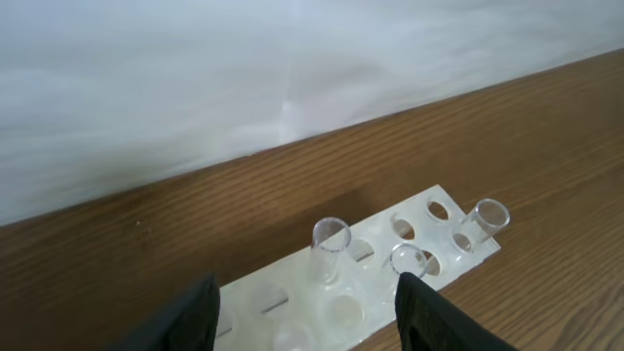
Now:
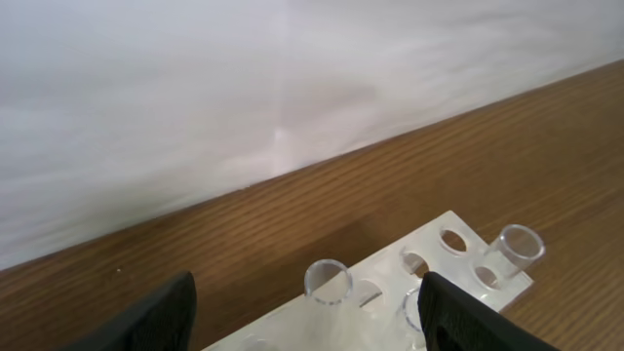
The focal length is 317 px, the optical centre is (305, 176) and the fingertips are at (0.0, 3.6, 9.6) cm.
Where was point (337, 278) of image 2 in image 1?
[340, 233]
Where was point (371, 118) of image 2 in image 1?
[374, 95]
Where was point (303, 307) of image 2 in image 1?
[309, 256]
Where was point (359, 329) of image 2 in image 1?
[352, 275]
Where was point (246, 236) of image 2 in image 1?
[253, 198]
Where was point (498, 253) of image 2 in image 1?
[474, 222]
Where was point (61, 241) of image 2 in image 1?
[85, 194]
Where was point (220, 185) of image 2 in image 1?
[227, 152]
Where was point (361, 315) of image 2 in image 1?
[355, 265]
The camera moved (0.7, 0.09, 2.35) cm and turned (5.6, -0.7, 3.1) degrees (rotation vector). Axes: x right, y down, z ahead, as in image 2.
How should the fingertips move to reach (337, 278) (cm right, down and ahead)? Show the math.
In image 1: (340, 233)
Lens distortion: small
Corrected for the turn = (340, 233) rotated by (-5.6, 0.7, -3.1) degrees = (349, 264)
Disparity in y = 264 - 278 = -14 px
Pixels from centre = 264 - 176 = 88 px
Depth = (focal length * move down - pixels from centre * move ahead) / disparity = (317 * 0.09 - 88 * 2.35) / (-14) = (28.53 - 206.8) / (-14) = -178.27 / (-14) = 12.7 cm
Right of the camera = (x - centre x) * depth / focal length = (337 - 305) * 12.7 / 317 = 1.3 cm
Down from the camera = (y - centre y) * depth / focal length = (278 - 176) * 12.7 / 317 = 4.1 cm
From the fingertips = (right, down, depth) - fingertips = (1.3, 4.1, 12.7) - (0.0, 3.6, 9.6) = (1.3, 0.5, 3.1) cm
Between the fingers? no
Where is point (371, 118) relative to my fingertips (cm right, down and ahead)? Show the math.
In image 1: (374, 95)
Lens distortion: small
Corrected for the turn = (374, 95) rotated by (-5.6, 0.7, -3.1) degrees = (373, 124)
Disparity in y = 124 - 118 = 6 px, too small to triangulate
Depth by eye ≈ 33.0 cm
Right of the camera = (x - centre x) * depth / focal length = (371 - 305) * 33.0 / 317 = 6.9 cm
Down from the camera = (y - centre y) * depth / focal length = (118 - 176) * 33.0 / 317 = -6.0 cm
From the fingertips = (right, down, depth) - fingertips = (6.9, -6.0, 33.0) - (0.0, 3.6, 9.6) = (6.9, -9.6, 23.4) cm
Between the fingers? no
